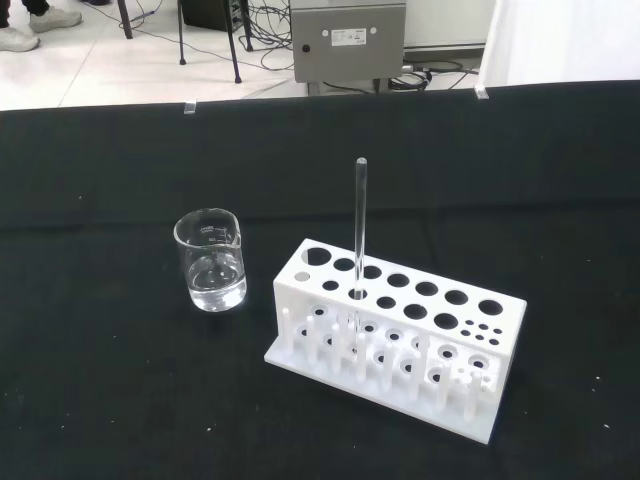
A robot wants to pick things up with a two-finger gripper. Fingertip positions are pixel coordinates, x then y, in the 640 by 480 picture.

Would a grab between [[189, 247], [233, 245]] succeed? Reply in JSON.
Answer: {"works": false, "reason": "too_narrow"}

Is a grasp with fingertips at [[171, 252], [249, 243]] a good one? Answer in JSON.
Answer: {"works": true}

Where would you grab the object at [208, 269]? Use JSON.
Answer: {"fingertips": [[168, 255], [250, 240]]}

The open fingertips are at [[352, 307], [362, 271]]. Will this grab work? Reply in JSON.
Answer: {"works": false, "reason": "finger_hits_object"}

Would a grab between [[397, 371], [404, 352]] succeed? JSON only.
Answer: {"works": false, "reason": "misses"}

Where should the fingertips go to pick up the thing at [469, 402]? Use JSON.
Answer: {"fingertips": [[368, 208], [381, 184]]}

